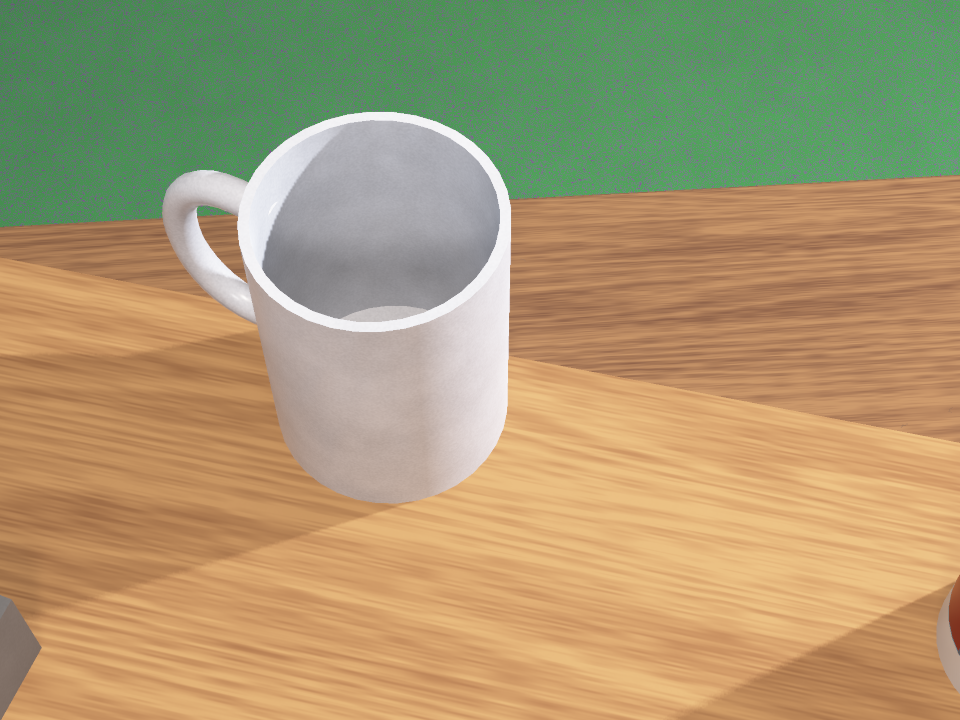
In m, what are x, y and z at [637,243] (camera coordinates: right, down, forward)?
(0.053, -0.039, 0.542)

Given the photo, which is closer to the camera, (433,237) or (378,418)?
(378,418)

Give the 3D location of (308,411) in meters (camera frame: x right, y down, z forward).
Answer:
(-0.048, 0.015, 0.456)

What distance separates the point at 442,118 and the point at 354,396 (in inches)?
45.72

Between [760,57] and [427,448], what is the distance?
122.8cm

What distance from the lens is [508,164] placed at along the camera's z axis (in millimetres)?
1543

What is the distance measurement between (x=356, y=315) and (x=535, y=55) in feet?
3.724

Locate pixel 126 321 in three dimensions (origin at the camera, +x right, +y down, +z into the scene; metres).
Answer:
(-0.115, -0.013, 0.526)

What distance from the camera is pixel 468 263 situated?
1.593 ft

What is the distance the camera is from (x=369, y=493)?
0.486 m

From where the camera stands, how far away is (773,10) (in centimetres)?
164.6

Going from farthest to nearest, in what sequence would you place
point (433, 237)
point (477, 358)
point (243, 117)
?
1. point (243, 117)
2. point (433, 237)
3. point (477, 358)

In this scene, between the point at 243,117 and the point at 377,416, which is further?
the point at 243,117

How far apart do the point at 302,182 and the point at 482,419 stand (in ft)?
0.284

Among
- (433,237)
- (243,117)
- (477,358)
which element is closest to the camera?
(477,358)

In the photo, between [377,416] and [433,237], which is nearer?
[377,416]

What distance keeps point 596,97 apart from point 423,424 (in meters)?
1.173

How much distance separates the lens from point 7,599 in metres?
0.437

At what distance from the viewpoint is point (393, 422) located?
449mm

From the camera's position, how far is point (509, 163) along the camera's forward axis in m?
1.543

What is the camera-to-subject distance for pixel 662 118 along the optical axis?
1.572m

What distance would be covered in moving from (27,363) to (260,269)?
134 millimetres

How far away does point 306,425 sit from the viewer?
1.528ft
